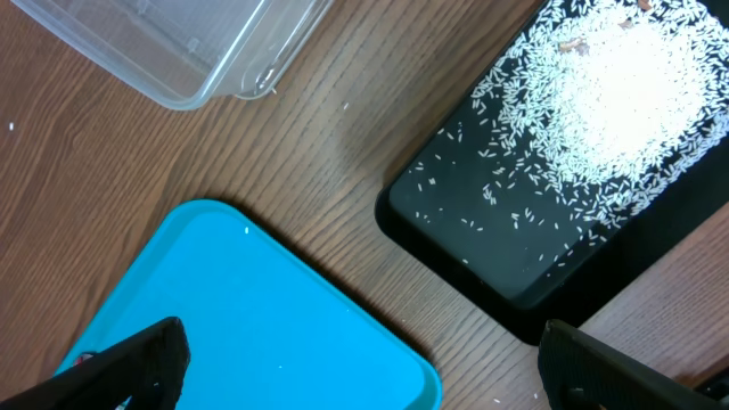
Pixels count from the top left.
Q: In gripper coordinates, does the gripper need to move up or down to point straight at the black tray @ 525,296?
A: down
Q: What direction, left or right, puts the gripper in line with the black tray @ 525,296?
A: right
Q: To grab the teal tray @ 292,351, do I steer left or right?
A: left
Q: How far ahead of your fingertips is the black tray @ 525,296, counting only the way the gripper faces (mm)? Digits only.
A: 189
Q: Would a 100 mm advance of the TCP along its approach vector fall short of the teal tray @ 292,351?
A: yes
